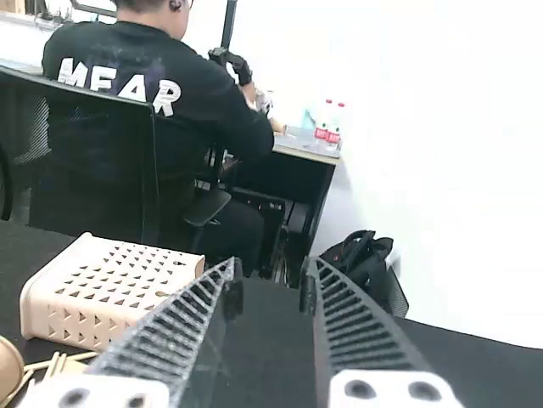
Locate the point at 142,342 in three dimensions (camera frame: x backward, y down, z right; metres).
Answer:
(-0.089, 0.033, -0.028)

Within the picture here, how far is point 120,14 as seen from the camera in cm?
91.2

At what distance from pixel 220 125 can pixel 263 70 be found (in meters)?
1.30

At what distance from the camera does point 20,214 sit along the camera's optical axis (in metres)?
0.93

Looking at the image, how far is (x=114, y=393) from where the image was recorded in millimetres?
73

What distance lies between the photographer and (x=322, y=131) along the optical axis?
1987 mm

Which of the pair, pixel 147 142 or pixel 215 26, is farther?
pixel 215 26

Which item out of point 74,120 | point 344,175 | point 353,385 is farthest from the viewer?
point 344,175

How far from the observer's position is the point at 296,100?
222.1cm

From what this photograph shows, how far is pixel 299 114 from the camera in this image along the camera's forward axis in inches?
87.15

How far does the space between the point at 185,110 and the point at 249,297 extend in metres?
0.55

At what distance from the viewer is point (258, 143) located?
1.07 metres

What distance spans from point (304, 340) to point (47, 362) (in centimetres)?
27.5

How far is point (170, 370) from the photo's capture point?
0.274 feet

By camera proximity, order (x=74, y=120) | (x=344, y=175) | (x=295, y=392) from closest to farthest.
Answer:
(x=295, y=392), (x=74, y=120), (x=344, y=175)

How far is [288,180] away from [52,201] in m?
1.16

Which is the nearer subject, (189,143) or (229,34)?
(189,143)

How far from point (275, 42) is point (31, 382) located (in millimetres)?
2028

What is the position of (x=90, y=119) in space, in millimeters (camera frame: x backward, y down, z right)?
(-813, -165, -370)

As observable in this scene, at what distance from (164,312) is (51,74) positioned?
1002 mm

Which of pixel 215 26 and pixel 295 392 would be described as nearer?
pixel 295 392

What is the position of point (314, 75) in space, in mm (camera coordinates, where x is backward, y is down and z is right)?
(-2156, -686, 267)

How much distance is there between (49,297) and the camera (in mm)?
376
